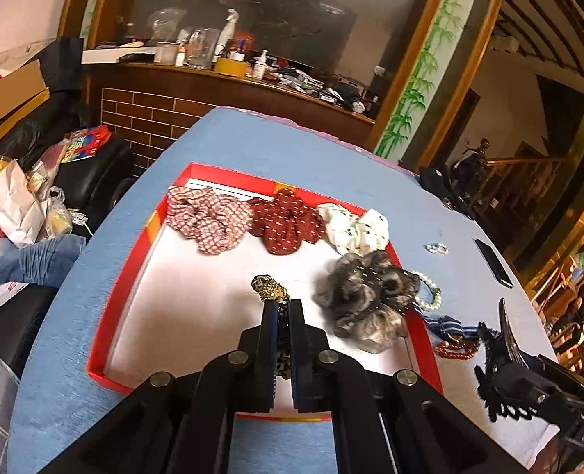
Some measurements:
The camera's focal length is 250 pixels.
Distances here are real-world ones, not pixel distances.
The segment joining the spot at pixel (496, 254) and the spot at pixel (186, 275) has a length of 0.790 metres.
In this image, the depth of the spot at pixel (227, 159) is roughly 0.391 metres.
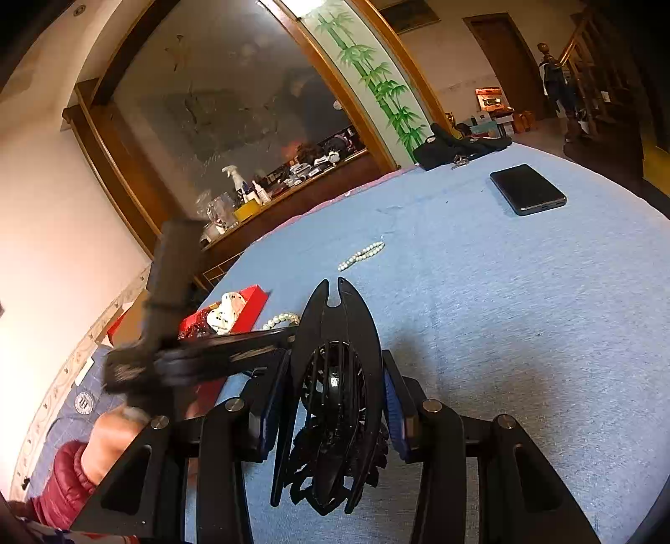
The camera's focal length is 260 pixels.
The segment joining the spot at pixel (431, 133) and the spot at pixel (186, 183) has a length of 1.258 metres.
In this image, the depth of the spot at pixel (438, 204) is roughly 0.378 metres.
